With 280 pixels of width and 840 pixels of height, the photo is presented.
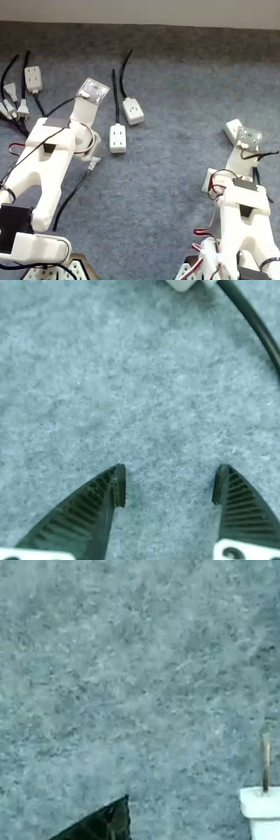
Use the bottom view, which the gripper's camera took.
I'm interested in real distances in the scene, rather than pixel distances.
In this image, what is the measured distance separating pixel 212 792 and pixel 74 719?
1.54 inches

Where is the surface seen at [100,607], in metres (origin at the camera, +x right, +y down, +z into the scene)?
(-0.010, -0.023, 0.140)

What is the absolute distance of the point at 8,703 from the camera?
0.477ft

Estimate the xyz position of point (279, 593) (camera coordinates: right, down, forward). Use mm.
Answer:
(33, -25, 133)

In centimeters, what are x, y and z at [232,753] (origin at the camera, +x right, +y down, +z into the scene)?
(2.3, 1.3, 13.8)

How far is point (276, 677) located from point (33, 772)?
66 mm

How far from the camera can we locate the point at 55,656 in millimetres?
143

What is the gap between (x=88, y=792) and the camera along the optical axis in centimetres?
14.4

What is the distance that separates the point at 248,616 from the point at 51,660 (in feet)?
0.162

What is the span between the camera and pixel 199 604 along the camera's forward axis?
0.447 ft

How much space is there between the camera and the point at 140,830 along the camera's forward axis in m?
0.143

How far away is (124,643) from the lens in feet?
0.458

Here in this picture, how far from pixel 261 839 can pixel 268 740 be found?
0.024 m

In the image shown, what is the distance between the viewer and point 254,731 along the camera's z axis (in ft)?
0.448

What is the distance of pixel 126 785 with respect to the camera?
142mm

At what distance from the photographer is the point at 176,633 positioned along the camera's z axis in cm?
13.8

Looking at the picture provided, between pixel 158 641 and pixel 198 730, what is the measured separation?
0.024 meters

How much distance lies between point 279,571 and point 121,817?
0.221ft
